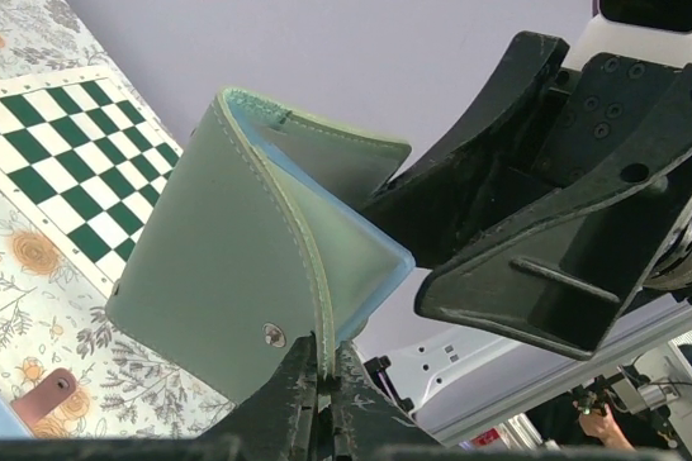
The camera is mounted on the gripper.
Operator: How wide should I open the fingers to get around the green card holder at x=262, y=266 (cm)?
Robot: Maybe 6.4 cm.
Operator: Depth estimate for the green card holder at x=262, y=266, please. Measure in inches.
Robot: Somewhere near 5.4 in.
